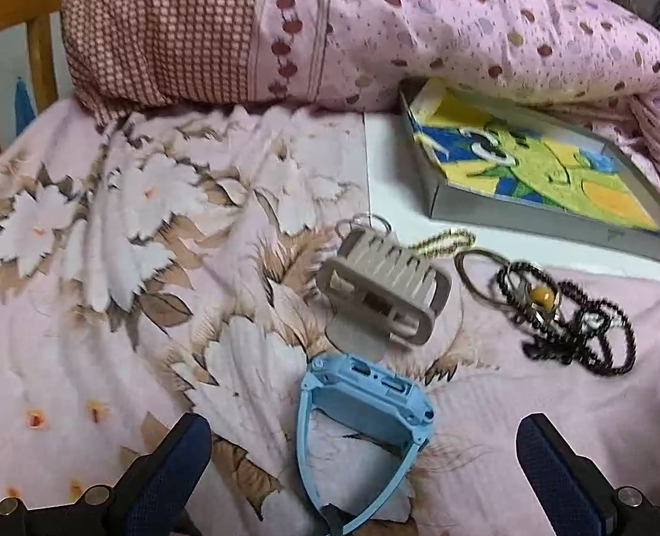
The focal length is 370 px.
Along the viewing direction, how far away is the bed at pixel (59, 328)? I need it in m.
0.151 meters

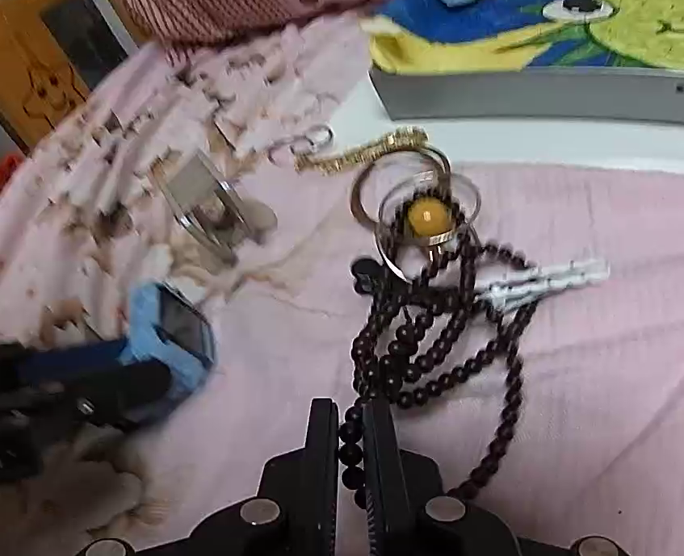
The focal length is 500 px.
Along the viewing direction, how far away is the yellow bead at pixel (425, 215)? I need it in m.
0.206 meters

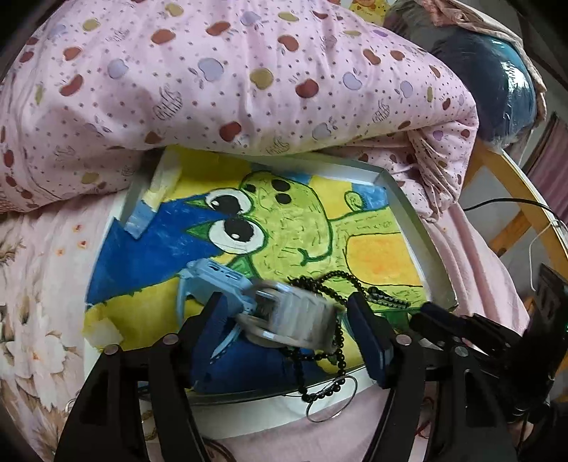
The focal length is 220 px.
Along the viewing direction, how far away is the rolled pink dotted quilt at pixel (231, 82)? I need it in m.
0.125 meters

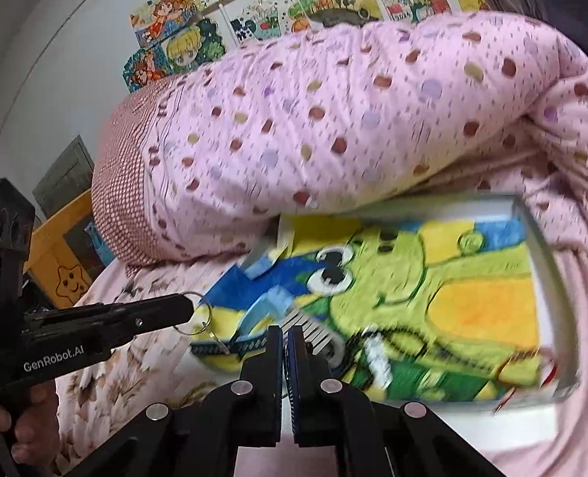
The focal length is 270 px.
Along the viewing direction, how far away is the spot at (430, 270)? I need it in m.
0.256 meters

